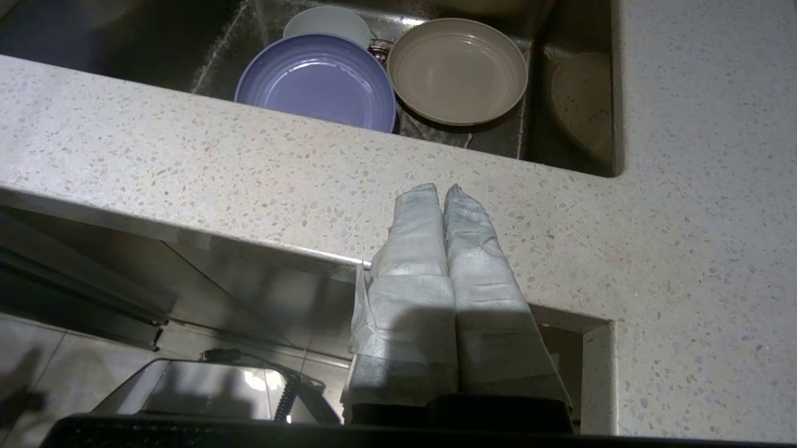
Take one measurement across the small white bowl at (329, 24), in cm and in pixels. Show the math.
Real span: about 12.0 cm
Opposite edges: (290, 19), (370, 30)
Apparent span = sqrt((370 - 290)^2 + (30 - 19)^2) = 81 px
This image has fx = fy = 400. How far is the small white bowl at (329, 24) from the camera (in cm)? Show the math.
Distance = focal length * real span / apparent span = 400 * 12.0 / 81 = 59.3 cm
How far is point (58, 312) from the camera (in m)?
0.711
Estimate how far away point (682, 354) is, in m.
0.224
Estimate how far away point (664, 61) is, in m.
0.323
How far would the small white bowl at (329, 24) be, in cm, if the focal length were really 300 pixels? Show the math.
Distance = focal length * real span / apparent span = 300 * 12.0 / 81 = 44.4 cm
